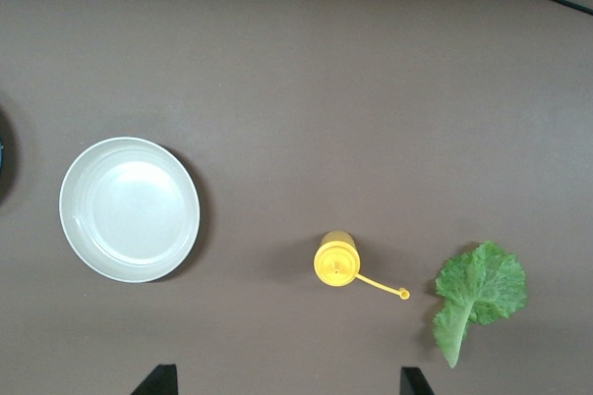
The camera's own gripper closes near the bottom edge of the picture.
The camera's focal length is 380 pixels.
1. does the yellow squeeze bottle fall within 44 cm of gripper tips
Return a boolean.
True
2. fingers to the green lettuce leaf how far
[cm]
40.7 cm
